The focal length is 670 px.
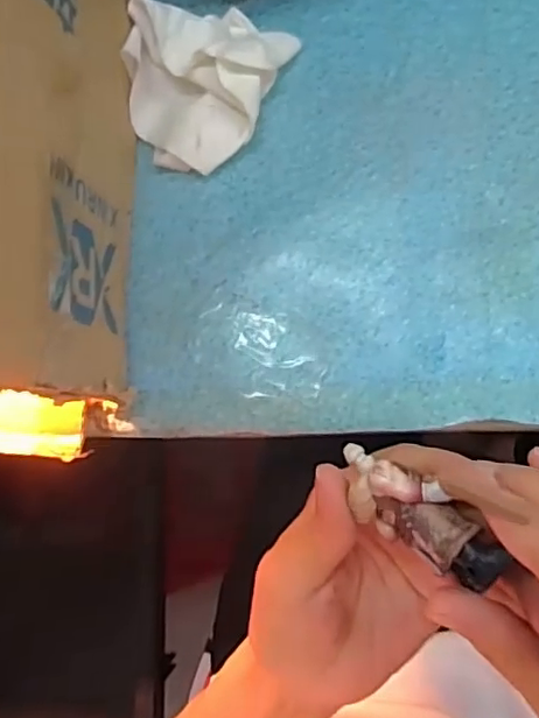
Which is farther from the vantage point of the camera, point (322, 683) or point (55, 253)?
point (55, 253)

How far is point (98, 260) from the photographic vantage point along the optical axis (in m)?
0.35

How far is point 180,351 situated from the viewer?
392mm

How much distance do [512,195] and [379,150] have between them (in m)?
0.08

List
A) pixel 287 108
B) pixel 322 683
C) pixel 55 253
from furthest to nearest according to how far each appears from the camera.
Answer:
pixel 287 108 > pixel 55 253 > pixel 322 683

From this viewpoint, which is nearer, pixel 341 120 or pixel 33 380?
pixel 33 380

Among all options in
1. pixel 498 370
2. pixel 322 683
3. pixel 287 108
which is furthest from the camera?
pixel 287 108

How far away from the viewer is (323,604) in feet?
0.77

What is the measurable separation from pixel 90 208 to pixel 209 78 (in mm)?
111

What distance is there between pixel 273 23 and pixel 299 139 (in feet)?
0.25

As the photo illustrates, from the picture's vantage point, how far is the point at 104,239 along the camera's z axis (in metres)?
0.36

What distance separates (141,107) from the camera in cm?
40.6

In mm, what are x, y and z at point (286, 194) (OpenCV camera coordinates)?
(10, -97, 390)

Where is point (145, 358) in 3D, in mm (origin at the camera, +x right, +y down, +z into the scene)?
(-71, -1, 398)

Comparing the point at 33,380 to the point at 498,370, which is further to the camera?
the point at 498,370

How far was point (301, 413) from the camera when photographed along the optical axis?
380mm

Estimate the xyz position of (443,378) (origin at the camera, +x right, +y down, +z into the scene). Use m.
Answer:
(0.096, 0.010, 0.366)

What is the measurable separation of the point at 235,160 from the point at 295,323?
0.10m

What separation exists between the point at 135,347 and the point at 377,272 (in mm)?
147

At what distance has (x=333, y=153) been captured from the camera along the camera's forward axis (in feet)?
1.27

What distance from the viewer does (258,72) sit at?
14.86 inches

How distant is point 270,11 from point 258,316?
7.48 inches

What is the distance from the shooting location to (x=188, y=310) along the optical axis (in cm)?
39.2
